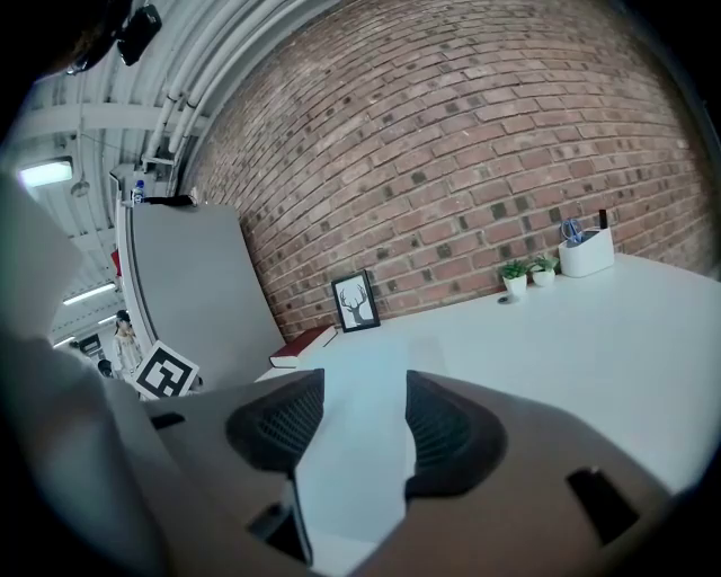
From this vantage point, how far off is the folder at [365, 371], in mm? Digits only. 360
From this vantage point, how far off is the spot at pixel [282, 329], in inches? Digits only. 35.8
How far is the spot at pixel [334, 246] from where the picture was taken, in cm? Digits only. 63.2
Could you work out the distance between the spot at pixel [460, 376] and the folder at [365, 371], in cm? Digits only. 20.0
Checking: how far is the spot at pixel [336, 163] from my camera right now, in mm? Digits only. 537
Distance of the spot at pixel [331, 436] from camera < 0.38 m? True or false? True
